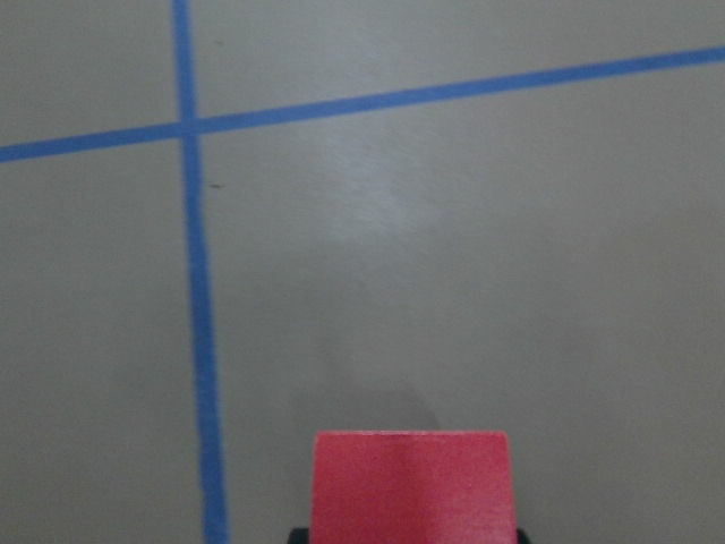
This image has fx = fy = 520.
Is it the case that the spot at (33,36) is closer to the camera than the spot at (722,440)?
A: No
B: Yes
A: No

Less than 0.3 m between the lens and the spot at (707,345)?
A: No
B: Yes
B: Yes

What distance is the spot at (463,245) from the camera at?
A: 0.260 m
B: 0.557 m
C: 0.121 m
A: 0.260 m

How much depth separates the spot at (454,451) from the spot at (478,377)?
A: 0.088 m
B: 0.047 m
A: 0.088 m

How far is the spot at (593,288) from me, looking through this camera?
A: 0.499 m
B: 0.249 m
B: 0.249 m

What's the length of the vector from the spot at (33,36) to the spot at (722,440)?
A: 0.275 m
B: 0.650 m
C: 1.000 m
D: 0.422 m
D: 0.422 m

